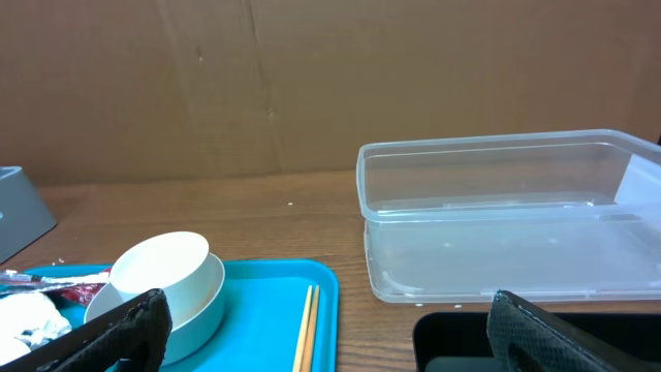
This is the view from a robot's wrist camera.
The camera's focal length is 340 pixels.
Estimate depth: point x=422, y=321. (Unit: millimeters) 259
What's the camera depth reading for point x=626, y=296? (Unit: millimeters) 308
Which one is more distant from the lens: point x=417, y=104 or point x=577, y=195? point x=417, y=104
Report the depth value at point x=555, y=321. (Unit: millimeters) 72
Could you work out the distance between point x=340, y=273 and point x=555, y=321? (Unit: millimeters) 322
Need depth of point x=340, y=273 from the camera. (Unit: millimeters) 384
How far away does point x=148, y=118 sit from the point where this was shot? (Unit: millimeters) 624
